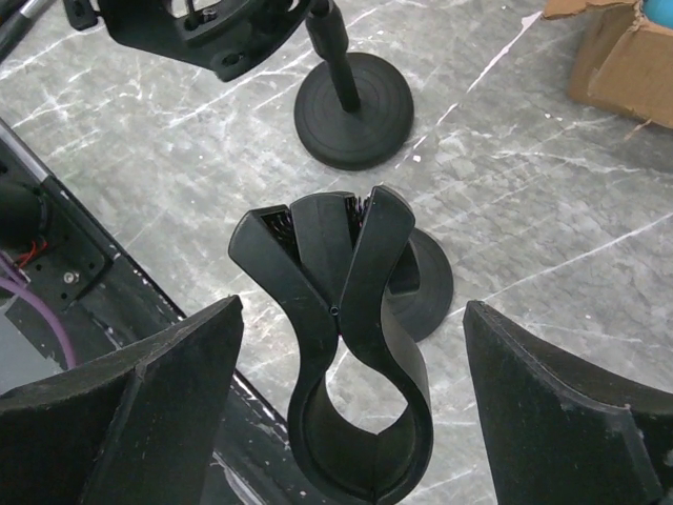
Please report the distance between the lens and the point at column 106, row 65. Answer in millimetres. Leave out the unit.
481
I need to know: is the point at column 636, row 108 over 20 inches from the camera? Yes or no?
No
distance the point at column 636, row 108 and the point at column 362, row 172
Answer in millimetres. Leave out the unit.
222
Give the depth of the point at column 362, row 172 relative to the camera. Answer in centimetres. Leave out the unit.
42.1
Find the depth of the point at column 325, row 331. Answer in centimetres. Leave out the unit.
13.1
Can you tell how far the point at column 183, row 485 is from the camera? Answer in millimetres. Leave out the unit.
108
